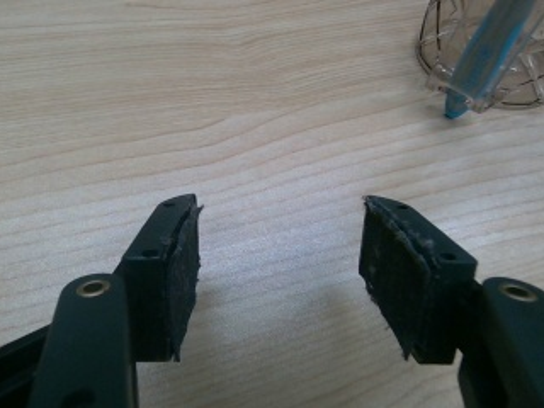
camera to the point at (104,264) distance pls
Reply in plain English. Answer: The image puts the point at (104,264) at a depth of 11.5 centimetres.
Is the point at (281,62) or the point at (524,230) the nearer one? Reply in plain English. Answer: Comparing the point at (281,62) with the point at (524,230), the nearer to the camera is the point at (524,230).
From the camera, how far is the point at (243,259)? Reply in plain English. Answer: The range from the camera to the point at (243,259) is 12.1 centimetres.
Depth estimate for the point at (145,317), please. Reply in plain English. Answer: The distance between the lens and the point at (145,317) is 7.2 centimetres.
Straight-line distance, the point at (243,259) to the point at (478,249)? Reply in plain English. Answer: The 3D distance between the point at (243,259) and the point at (478,249) comes to 8.1 centimetres.
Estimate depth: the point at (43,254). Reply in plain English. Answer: Relative to the camera, the point at (43,254) sits at a depth of 11.5 centimetres.
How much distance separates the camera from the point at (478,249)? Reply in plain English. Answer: Looking through the camera, the point at (478,249) is about 13.2 centimetres away.
